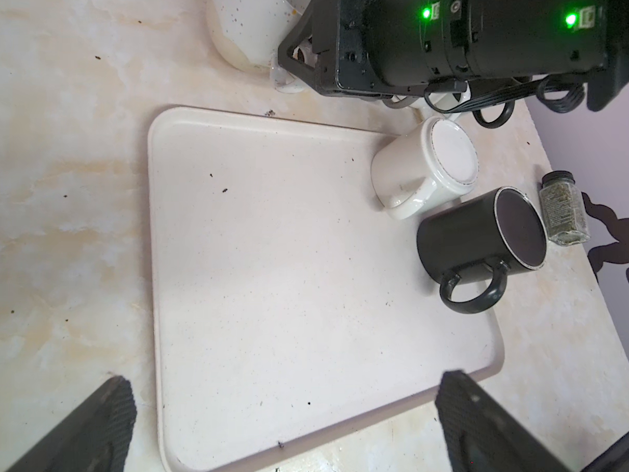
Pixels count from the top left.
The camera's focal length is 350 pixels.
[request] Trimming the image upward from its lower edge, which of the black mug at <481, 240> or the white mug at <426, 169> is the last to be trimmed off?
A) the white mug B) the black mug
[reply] A)
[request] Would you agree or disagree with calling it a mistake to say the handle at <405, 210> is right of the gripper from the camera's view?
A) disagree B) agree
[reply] A)
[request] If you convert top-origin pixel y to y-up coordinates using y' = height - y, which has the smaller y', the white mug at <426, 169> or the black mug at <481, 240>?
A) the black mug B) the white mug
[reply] A)
